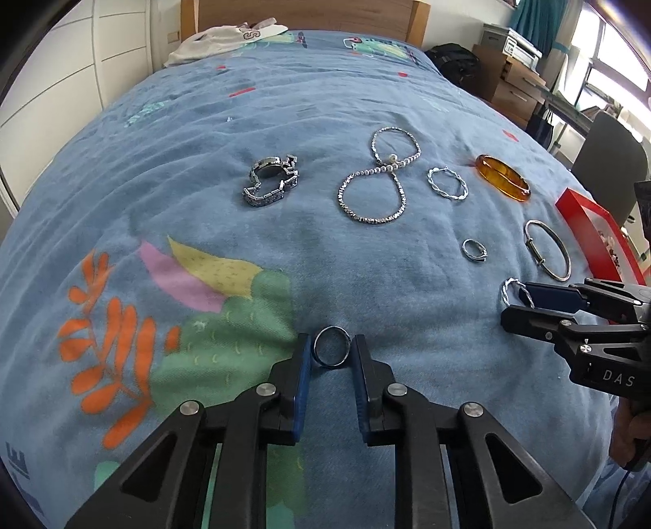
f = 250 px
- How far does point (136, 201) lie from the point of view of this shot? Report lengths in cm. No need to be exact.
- 15 centimeters
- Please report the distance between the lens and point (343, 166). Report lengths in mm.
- 185 millimeters
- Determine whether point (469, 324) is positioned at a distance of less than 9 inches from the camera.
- Yes
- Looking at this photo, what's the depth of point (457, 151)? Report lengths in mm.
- 235 millimeters
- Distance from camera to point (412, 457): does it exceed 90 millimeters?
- No
